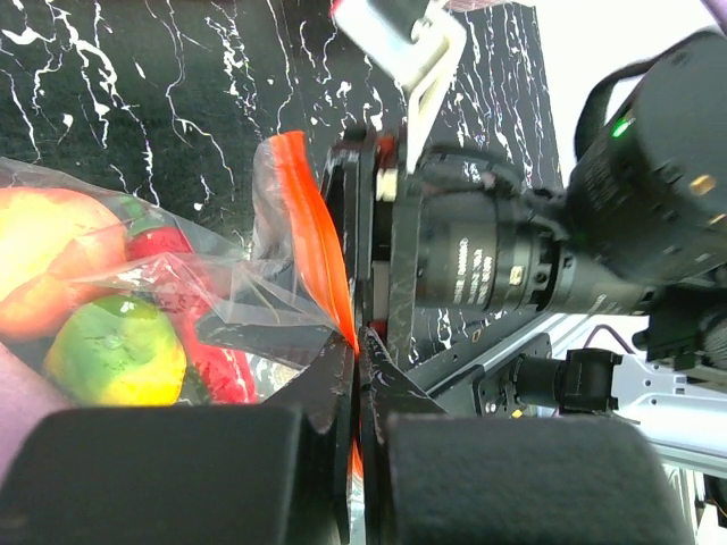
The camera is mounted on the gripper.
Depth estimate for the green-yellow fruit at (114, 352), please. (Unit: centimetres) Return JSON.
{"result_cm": 19.1}
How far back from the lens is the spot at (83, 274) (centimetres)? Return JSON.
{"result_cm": 20.2}
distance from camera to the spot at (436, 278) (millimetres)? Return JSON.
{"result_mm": 181}
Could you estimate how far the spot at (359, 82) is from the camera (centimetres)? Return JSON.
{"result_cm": 43.0}
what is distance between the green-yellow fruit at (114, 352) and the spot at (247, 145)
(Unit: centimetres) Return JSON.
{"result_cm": 20.5}
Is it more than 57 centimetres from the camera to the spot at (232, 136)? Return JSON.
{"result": false}
